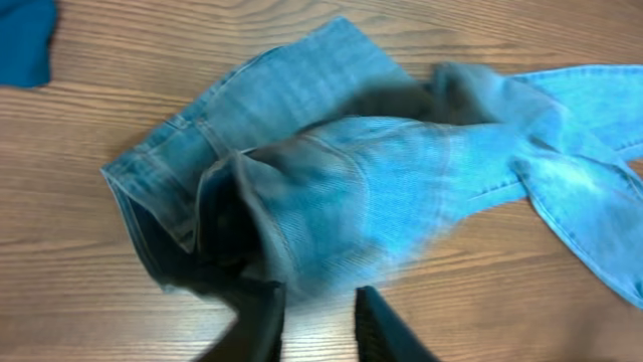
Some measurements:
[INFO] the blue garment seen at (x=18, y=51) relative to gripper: left by 10.6 inches, then up by 1.9 inches, then forward by 9.3 inches
